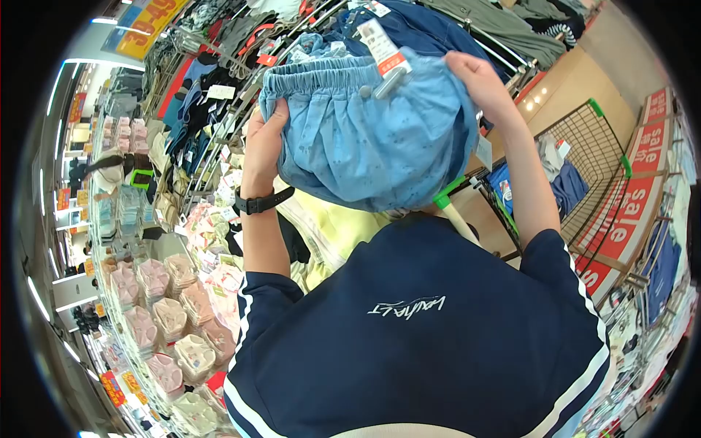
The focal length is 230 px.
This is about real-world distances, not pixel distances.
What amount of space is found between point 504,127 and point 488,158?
5.44 inches

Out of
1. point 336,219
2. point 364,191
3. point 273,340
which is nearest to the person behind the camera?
point 273,340

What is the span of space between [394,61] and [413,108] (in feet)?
0.231

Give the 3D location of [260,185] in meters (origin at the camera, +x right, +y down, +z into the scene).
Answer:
(-0.137, -0.067, 0.276)

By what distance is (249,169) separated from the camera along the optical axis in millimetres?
248

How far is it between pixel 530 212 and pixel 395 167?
0.235m

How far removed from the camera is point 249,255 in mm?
328

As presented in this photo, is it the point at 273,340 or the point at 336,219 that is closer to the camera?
the point at 273,340

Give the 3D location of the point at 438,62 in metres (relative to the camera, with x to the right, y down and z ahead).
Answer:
(0.104, -0.237, 0.225)

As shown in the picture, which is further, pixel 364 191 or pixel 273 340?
pixel 364 191

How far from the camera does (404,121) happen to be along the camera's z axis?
0.871 feet

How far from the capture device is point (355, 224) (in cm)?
57.4

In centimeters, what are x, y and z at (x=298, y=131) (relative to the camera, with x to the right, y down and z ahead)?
(-7.7, -12.6, 24.4)

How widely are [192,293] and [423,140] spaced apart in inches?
89.39

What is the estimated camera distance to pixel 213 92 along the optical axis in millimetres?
638

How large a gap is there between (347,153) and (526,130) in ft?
0.841

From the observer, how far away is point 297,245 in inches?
27.89

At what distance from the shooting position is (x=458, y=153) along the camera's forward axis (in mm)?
448

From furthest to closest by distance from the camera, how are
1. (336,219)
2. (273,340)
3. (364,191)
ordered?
(336,219) → (364,191) → (273,340)

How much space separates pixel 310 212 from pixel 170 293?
231.2cm

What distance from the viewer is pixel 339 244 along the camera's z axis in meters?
0.599

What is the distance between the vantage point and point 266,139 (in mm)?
231
